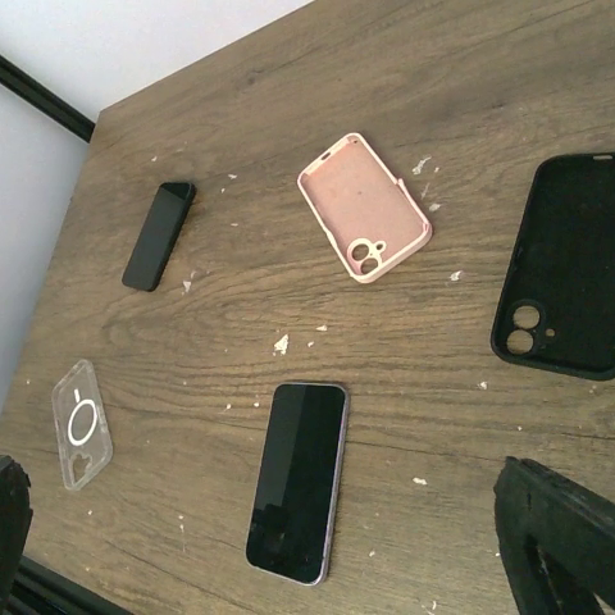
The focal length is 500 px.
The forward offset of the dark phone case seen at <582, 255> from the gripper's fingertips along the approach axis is 235 mm.
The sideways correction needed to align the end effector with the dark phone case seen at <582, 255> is 208 mm to the right.
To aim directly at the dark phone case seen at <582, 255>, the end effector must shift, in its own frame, down.
